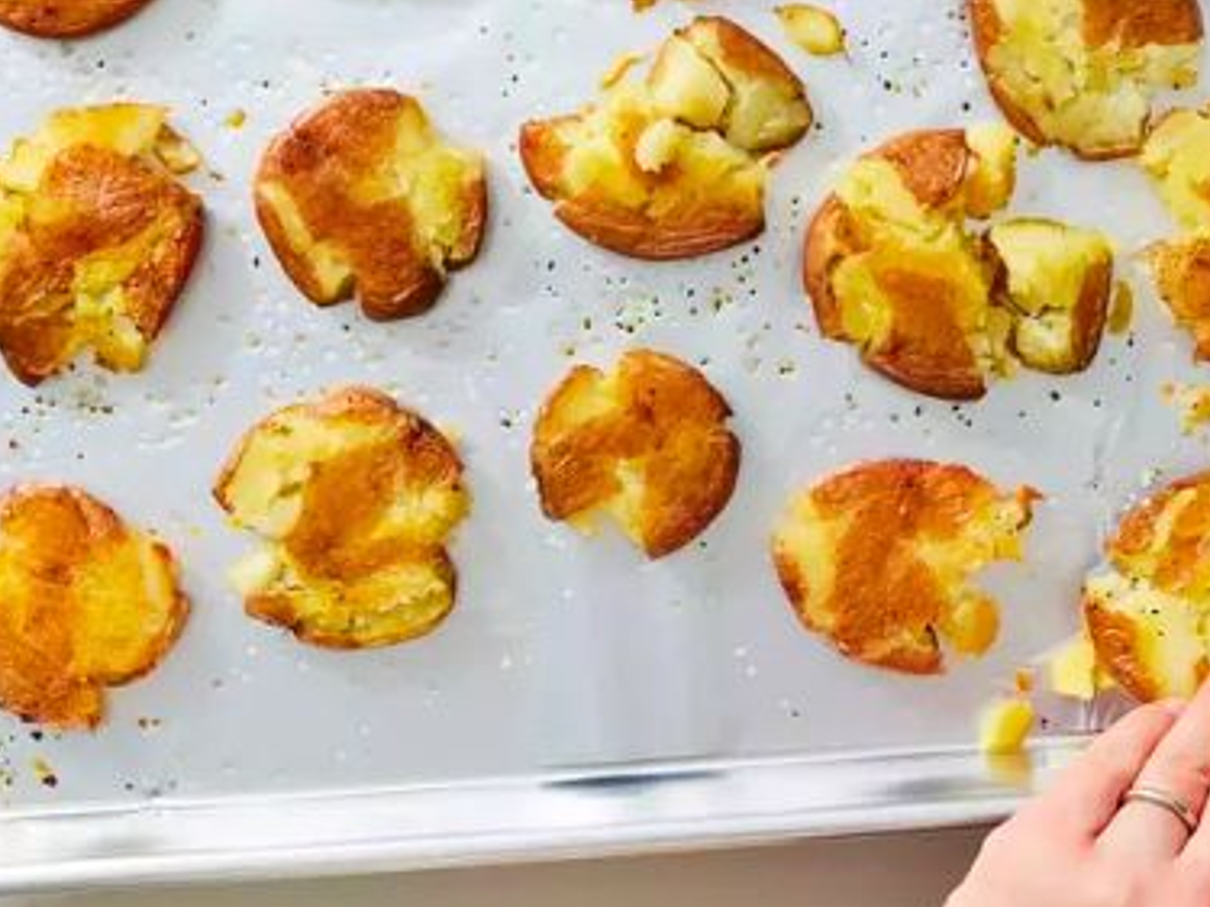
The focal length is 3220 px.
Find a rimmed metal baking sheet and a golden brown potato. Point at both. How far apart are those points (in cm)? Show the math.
Rimmed metal baking sheet: pixel (508, 43), depth ≈ 86.6 cm
Golden brown potato: pixel (950, 266), depth ≈ 85.1 cm
Offset in the image plane ≈ 13.2 cm
Depth offset = 86.6 - 85.1 = 1.5 cm
Distance = √(offset in the image plane² + depth offset²) = √(13.2² + 1.5²) = 13.3 cm
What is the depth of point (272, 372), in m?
0.866
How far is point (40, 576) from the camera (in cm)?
85.7
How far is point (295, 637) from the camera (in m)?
0.862
